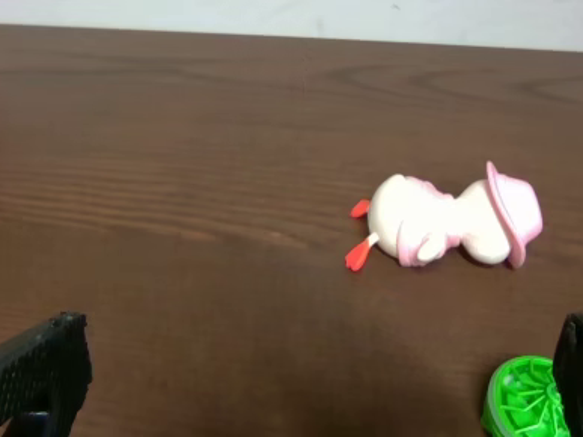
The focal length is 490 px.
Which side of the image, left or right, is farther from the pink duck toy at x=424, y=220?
left
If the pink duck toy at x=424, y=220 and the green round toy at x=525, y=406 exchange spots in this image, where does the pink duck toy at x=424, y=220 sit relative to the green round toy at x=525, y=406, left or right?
right
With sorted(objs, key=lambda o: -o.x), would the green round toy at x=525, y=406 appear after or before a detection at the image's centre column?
before
